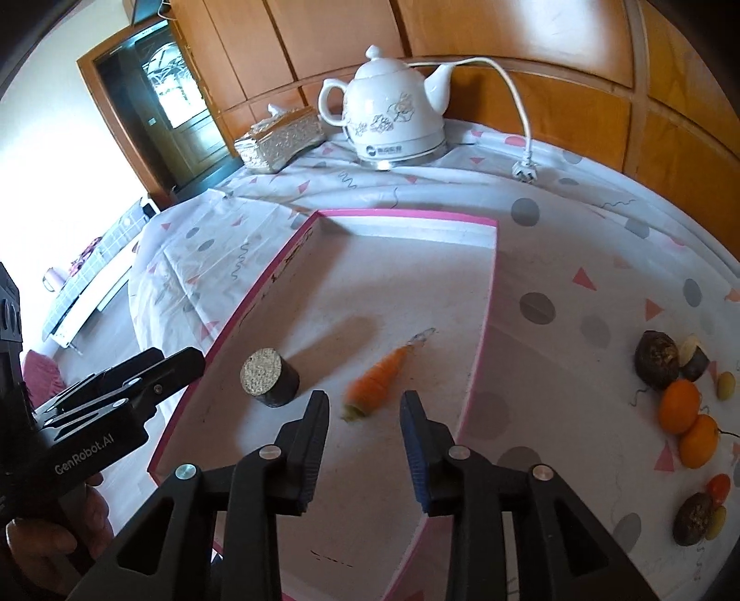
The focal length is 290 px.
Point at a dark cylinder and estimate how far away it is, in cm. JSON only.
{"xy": [270, 377], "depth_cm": 17.3}
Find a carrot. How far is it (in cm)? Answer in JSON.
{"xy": [376, 381], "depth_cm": 17.2}
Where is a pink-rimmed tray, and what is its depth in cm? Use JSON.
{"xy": [397, 214], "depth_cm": 24.7}
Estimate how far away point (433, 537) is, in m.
0.12
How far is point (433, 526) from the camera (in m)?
0.12
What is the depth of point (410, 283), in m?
0.23
